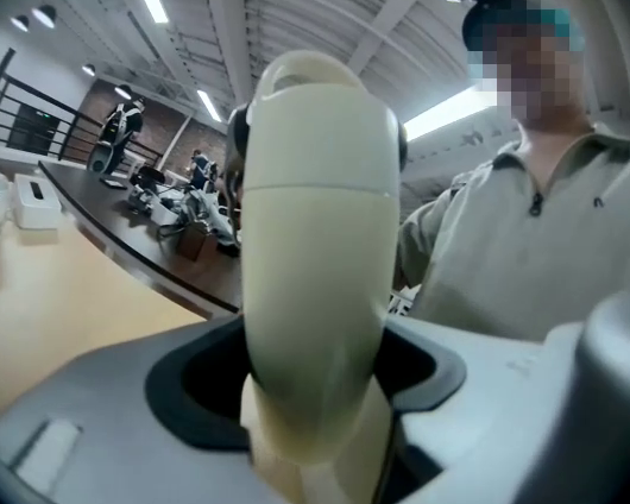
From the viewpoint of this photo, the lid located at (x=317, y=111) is forty-two millimetres away.
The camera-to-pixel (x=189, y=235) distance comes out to five hundred seventy-seven millimetres.
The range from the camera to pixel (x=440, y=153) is two thousand one hundred twenty-five millimetres.
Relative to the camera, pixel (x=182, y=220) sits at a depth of seven hundred fifty-six millimetres.
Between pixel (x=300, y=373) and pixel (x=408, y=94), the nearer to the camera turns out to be pixel (x=300, y=373).
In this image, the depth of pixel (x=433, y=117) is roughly one thousand seventy-eight millimetres.
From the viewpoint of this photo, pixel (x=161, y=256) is four hundred eighty-three millimetres away.
